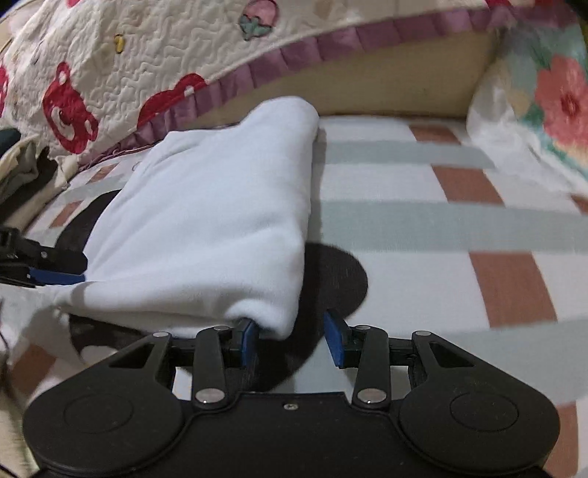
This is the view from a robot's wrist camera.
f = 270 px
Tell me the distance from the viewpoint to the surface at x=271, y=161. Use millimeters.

213

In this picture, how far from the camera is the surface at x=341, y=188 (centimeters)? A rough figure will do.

25

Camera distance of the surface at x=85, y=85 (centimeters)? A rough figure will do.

38

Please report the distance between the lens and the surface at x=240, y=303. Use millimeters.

135

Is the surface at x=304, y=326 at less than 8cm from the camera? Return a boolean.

False

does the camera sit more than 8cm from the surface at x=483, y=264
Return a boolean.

True

